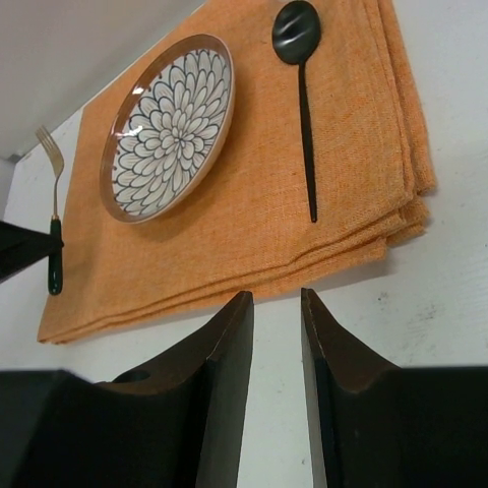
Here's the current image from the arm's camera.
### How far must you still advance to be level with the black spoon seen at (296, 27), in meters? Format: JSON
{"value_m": 0.278}

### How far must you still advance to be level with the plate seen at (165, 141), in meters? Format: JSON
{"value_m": 0.287}

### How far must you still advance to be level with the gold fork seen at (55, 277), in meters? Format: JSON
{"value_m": 0.157}

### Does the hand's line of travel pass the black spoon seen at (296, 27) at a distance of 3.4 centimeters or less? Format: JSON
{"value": true}

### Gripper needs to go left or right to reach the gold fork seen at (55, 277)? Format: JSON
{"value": "left"}

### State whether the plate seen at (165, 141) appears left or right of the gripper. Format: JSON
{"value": "left"}

